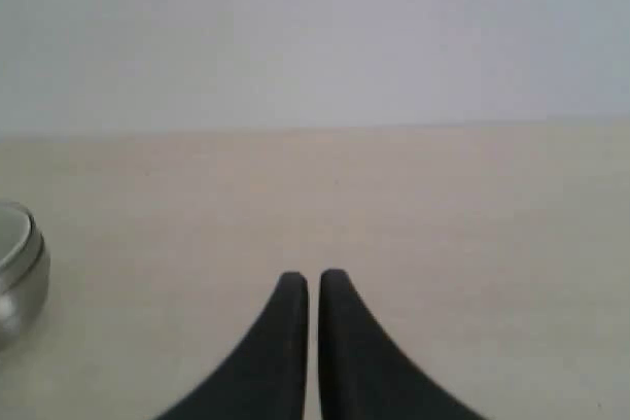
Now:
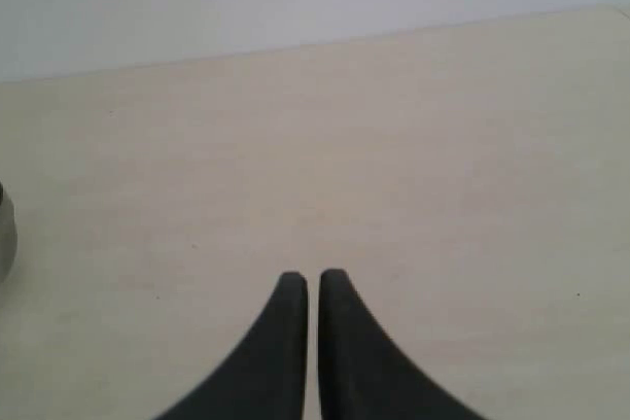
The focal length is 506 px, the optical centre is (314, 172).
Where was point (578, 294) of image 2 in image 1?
[596, 413]
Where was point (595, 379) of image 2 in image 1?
out of view
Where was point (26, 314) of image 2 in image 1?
[45, 369]
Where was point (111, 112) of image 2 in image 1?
[149, 175]
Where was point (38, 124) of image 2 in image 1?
[79, 179]
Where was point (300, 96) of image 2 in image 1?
[329, 178]
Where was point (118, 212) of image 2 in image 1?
[145, 275]
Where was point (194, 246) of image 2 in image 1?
[214, 318]
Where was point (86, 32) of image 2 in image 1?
[136, 98]
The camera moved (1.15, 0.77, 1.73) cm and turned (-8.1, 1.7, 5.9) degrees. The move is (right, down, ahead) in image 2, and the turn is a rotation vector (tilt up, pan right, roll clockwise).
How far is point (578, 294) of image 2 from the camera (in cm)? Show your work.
Same point in image 1: (596, 413)
Lens distortion: small
Corrected for the turn = (596, 413) rotated by (8.1, -1.7, -5.9) degrees = (581, 301)
Disparity in y = 301 - 294 = 7 px, too small to triangulate
Depth by eye ≈ 31.1 cm
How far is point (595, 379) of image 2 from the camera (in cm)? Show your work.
Same point in image 1: out of view, so can't triangulate
Depth by eye ≈ 26.9 cm
